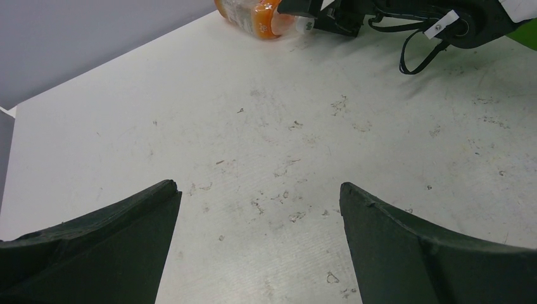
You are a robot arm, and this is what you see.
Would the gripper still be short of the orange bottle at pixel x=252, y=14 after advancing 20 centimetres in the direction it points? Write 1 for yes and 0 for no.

1

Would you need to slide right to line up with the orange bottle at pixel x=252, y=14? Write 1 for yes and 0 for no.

0

